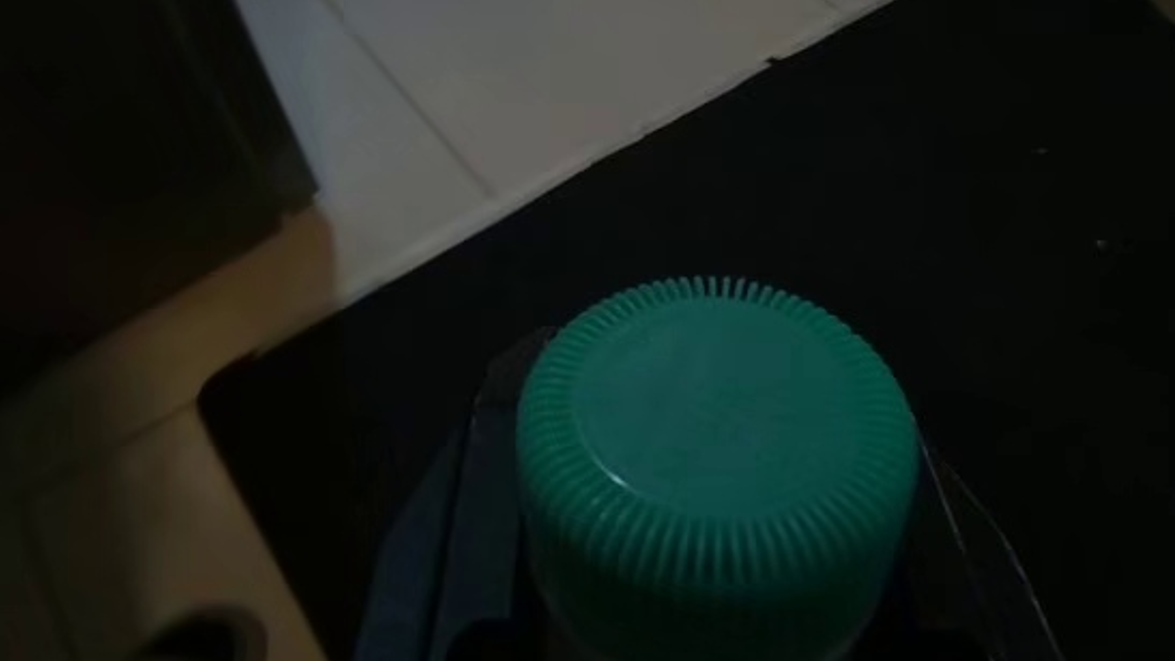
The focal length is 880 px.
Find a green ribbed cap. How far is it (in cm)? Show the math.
Pixel: (720, 456)
Endpoints: (520, 487), (911, 487)
Size in the image = 911 - 520 = 391 px
Actual size ~ 2.9 cm
Distance from the camera = focal length * actual size / size in the image = 880 * 2.9 / 391 = 6.5 cm
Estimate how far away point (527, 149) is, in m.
1.104
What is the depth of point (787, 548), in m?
0.060
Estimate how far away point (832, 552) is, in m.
0.061
